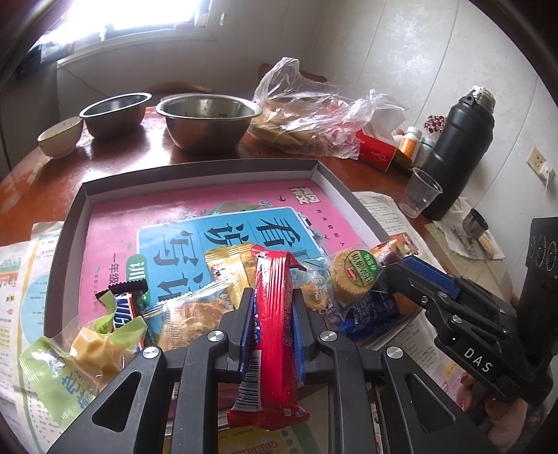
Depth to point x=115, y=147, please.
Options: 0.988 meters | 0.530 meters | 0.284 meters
0.284 meters

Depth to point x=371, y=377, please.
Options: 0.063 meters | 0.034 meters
0.063 meters

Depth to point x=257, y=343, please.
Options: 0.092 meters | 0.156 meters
0.092 meters

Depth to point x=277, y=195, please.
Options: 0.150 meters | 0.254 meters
0.254 meters

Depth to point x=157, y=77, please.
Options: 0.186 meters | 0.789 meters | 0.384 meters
0.789 meters

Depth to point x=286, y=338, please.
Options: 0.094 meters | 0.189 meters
0.094 meters

